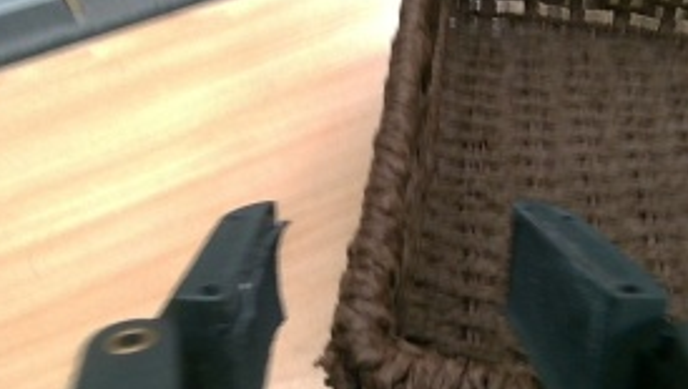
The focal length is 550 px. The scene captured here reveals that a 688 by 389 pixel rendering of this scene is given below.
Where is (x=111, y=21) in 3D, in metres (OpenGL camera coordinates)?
(-0.558, 0.416, -1.314)

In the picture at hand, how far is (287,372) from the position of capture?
21.0cm

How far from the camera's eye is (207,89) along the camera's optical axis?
307 millimetres

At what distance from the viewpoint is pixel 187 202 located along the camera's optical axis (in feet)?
0.855

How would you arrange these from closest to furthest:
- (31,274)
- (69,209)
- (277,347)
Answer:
(277,347), (31,274), (69,209)

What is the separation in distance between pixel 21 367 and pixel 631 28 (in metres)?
0.344

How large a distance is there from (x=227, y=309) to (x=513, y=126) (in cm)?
22.4

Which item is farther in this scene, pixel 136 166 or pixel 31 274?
pixel 136 166

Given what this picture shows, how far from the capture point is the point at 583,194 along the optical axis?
24.2cm

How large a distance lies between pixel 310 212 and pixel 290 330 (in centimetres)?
5.8

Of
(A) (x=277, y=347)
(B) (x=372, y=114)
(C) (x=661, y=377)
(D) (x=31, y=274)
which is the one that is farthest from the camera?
(B) (x=372, y=114)

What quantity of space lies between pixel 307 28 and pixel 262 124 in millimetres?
81

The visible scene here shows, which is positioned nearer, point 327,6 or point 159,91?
point 159,91

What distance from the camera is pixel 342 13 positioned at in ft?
1.122

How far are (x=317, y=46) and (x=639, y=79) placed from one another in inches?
6.89

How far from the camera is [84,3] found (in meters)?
1.356

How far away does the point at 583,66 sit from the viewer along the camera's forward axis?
28.9 cm

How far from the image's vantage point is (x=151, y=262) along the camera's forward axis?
24.1 centimetres

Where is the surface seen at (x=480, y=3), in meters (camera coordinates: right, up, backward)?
(0.077, 0.107, -0.310)

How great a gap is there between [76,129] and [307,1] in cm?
16.0

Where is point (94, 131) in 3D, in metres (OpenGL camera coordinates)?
(-0.133, 0.033, -0.290)

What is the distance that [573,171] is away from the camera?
0.250 metres

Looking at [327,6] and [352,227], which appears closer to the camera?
[352,227]
